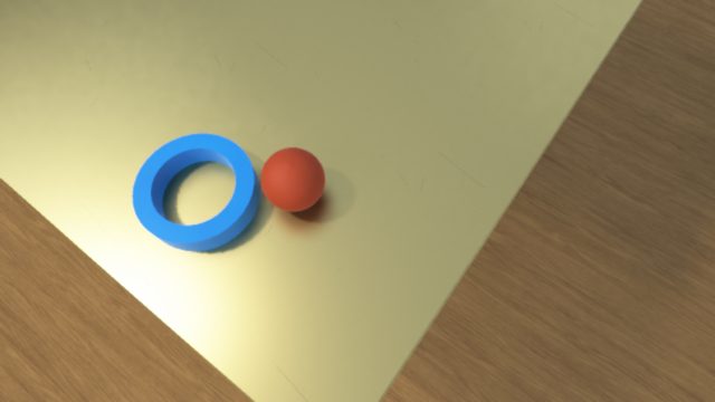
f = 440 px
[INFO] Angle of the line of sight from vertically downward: 23 degrees
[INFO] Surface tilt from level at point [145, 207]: 1 degree
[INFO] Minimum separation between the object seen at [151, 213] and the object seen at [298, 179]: 0.8 centimetres
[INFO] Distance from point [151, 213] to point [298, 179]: 13.7 centimetres
